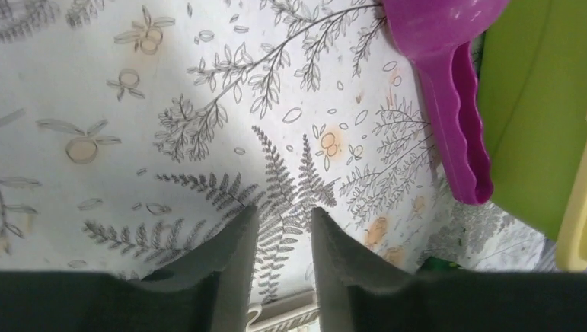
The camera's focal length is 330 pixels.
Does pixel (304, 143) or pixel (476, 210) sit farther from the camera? Pixel (476, 210).
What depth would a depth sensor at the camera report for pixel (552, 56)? About 185 millimeters.
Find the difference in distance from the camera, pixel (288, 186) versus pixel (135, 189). About 40 millimeters.
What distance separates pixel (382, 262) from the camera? About 86 millimeters.
